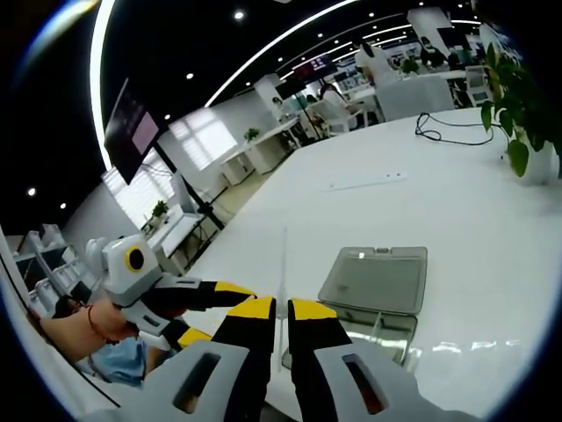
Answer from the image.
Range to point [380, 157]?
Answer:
Around 56.6 centimeters.
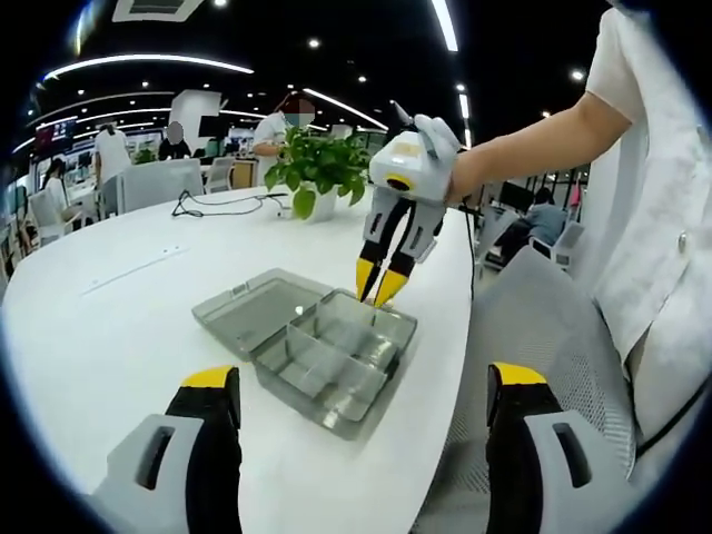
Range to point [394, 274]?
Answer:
Around 24.2 centimeters.
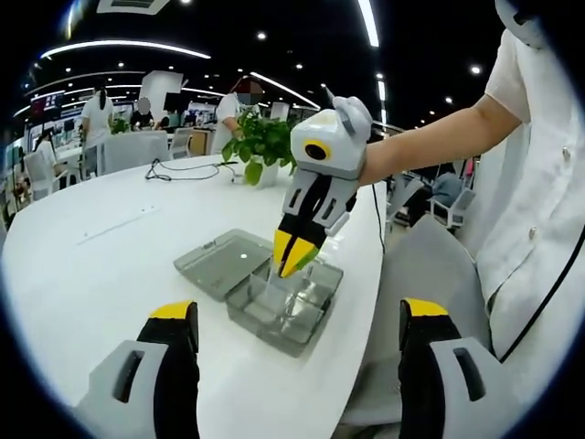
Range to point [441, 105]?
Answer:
Around 309.0 centimeters.
